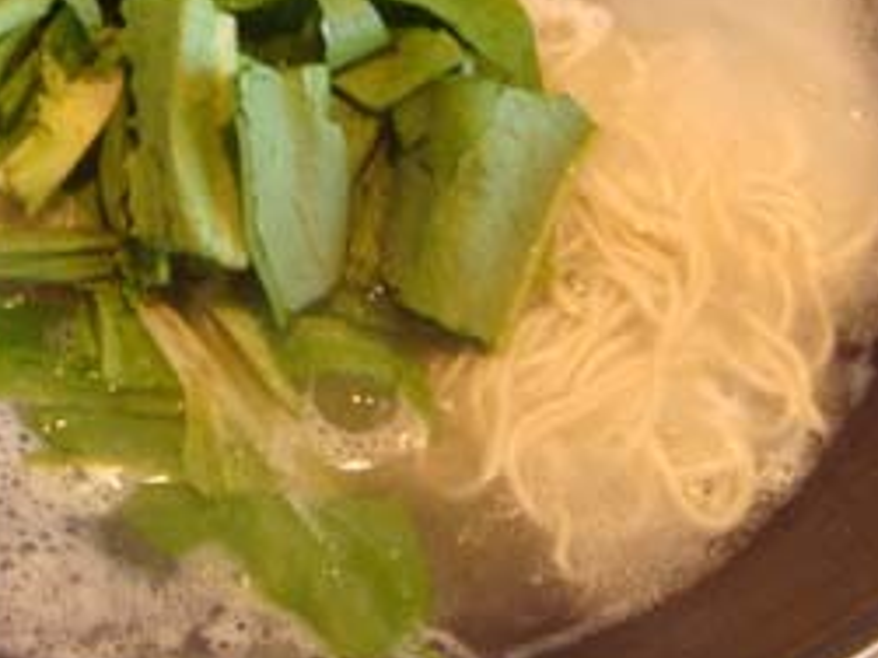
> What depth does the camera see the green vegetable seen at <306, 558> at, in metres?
0.401 m
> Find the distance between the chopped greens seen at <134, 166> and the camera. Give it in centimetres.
40.7 cm
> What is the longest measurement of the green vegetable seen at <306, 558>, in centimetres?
4.9 cm
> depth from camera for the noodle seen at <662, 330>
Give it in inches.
17.1 in
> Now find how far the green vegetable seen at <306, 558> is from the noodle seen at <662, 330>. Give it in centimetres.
7.6 cm
